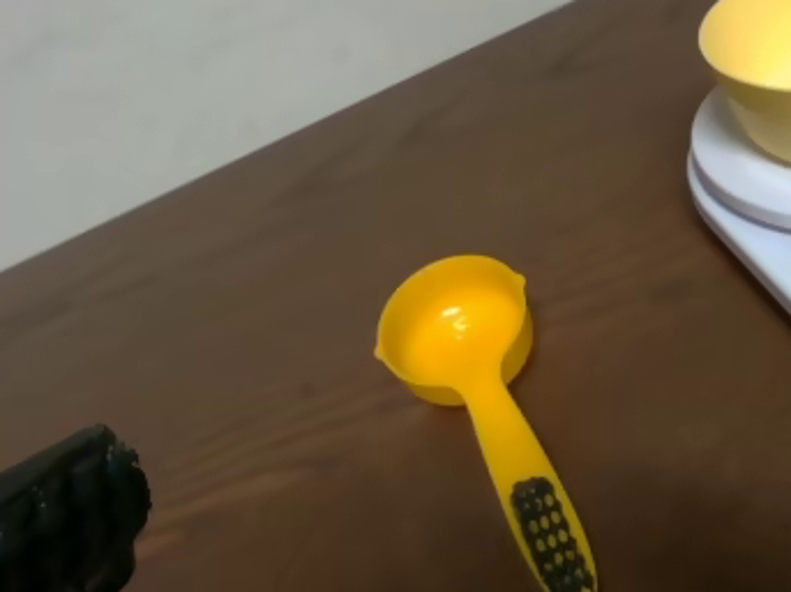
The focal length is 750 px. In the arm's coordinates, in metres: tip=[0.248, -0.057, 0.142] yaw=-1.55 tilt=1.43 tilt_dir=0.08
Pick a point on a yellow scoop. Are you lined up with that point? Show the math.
Yellow scoop: at (455, 335)
Going straight down, the gripper lands: below the image
Gap right in the image ≈ -0.065 m
Gap up in the image ≈ 0.173 m
Image right, in the arm's axes = (cos(yaw), sin(yaw)) = (cos(-1.55), sin(-1.55)) = (0.021, -1.000)
Image up, in the arm's axes = (-sin(yaw), cos(yaw)) = (1.000, 0.021)
Move = gap right * image right + gap up * image up = -0.065 * (0.021, -1.000) + 0.173 * (1.000, 0.021) = (0.172, 0.069) m
New position = tip + move = (0.248, -0.057) + (0.172, 0.069) = (0.420, 0.012) m
Length of the move = sqrt(0.172^2 + 0.069^2) = 0.185 m
Lined up (within 0.02 m)? 0.185 >= 0.02, so no
